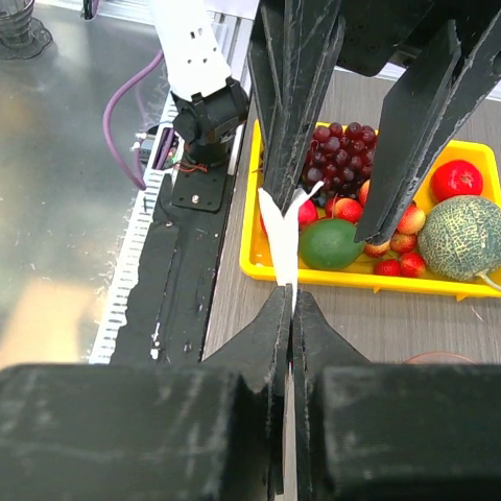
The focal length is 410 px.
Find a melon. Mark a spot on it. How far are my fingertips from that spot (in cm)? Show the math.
Where the fingertips would meet: at (291, 299), depth ≈ 14.9 cm
Melon: at (464, 238), depth ≈ 50.1 cm
Ahead = object depth − fingertip depth = 50.1 − 14.9 = 35.2 cm
Right of the fingertips ≈ 20.7 cm
Down from the fingertips ≈ -3.2 cm
Distance = √(ahead² + right² + down²) = √(35.2² + 20.7² + (-3.2)²) = 41.0 cm
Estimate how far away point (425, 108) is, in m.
0.145
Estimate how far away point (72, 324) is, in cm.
50.0
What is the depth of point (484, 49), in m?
0.130
